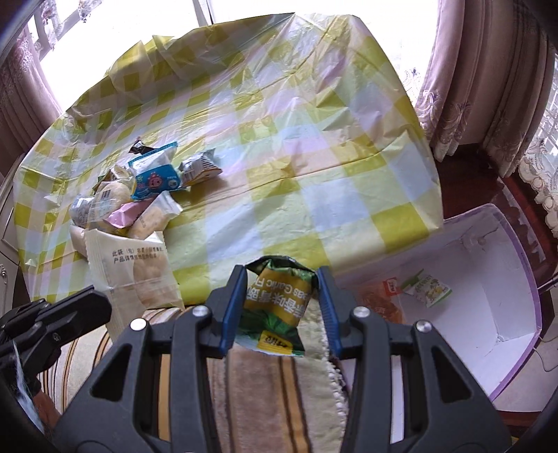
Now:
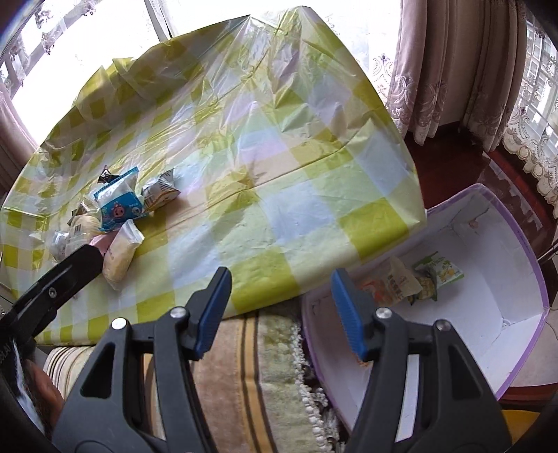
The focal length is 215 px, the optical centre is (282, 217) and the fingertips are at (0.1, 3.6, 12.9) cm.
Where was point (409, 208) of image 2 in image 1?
[431, 215]
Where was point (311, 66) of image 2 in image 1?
[356, 73]
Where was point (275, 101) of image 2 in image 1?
[317, 100]
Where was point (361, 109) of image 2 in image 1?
[399, 121]
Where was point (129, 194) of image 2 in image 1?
[167, 166]
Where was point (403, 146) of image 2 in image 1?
[431, 160]
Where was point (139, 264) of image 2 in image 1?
[172, 235]
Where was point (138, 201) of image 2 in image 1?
[176, 175]
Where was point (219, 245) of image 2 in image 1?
[260, 225]
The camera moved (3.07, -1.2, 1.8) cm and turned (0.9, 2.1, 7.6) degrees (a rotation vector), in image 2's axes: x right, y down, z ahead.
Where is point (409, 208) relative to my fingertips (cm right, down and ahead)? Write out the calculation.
Same point in image 1: (431, 215)
Lens distortion: too large to triangulate
Depth ≈ 18.1 cm
Right of the camera ≈ 12.3 cm
Down from the camera ≈ -0.8 cm
Offset = (right, down, depth) - fingertips = (12.3, -0.8, 18.1) - (0.1, 3.6, 12.9) = (12.2, -4.4, 5.2) cm
Between the fingers? no
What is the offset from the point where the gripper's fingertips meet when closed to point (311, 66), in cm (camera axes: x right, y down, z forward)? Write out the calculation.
Same point in image 1: (356, 73)
Lens distortion: too large to triangulate
Depth ≈ 23.4 cm
Right of the camera ≈ 3.9 cm
Down from the camera ≈ -20.3 cm
Offset = (right, down, depth) - fingertips = (3.9, -20.3, 23.4) - (0.1, 3.6, 12.9) = (3.8, -23.9, 10.5) cm
Between the fingers? no
